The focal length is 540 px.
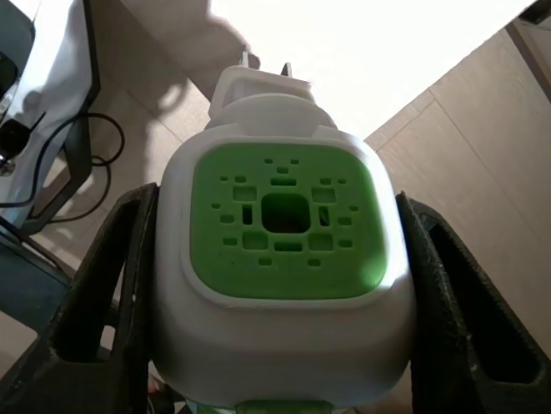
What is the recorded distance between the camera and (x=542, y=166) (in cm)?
119.3

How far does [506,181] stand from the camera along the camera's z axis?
118.4 centimetres

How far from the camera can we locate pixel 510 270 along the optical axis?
4.211ft

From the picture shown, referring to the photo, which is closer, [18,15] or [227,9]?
[227,9]

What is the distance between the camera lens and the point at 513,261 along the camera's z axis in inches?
50.08

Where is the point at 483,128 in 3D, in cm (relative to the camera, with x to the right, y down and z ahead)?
(41.9, -15.7, 112.5)

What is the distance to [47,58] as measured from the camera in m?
0.670

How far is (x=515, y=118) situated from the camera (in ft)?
3.720

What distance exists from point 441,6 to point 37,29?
1.897 ft

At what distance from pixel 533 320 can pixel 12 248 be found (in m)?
1.327

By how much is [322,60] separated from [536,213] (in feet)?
3.819

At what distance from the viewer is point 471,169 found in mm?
1153

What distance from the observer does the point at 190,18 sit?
7.85 inches

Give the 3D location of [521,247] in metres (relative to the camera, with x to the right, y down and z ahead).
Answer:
(0.558, 0.093, 1.261)

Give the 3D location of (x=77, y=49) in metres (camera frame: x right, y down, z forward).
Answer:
(-0.254, -0.202, 0.674)

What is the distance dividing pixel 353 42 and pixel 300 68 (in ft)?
0.076

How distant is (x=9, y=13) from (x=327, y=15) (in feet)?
1.863

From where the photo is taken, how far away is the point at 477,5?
227 millimetres

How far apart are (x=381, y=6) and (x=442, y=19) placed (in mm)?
27
